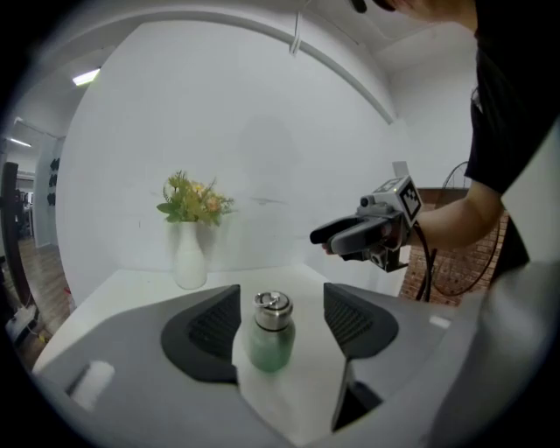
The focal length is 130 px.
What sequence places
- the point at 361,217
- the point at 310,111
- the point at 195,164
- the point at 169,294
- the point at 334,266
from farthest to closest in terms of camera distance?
the point at 334,266 > the point at 310,111 > the point at 195,164 > the point at 169,294 > the point at 361,217

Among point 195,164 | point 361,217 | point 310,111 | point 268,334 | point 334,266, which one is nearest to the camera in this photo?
point 268,334

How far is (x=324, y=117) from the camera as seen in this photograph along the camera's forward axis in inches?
23.40

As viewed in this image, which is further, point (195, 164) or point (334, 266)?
point (334, 266)

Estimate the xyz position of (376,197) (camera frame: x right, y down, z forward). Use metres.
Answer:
(0.170, -0.046, 0.203)

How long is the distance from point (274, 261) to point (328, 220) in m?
0.349

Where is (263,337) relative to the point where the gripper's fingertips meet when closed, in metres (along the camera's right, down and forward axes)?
(-0.033, 0.109, 0.041)

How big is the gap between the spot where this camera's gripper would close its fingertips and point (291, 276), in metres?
0.423

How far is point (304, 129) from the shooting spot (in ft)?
1.803

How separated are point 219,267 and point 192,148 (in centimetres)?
44.9

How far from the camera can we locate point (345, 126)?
0.672 meters

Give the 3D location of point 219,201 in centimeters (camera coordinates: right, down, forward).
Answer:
(-18.1, -6.2, 36.0)

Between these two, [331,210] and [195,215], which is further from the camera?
[331,210]

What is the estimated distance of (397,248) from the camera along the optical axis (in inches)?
6.37

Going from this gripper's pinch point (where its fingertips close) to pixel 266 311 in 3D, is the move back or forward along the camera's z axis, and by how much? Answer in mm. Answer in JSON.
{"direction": "forward", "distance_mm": 38}

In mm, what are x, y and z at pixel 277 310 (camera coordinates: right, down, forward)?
(-4, 112, 150)

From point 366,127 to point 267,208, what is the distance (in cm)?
101.3

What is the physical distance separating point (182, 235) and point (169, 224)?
0.128 metres

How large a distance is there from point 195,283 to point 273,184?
447 millimetres

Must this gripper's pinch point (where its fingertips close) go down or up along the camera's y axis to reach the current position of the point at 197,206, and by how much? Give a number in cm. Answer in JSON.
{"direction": "up", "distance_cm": 9.6}

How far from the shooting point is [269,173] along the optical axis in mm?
508

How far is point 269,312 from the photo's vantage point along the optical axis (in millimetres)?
147

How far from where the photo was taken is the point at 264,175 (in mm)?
501

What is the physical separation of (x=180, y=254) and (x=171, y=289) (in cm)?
11.9

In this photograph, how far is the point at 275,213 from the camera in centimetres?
54.2

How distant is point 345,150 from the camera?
0.686 meters

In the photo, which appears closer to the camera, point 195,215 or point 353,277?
point 195,215
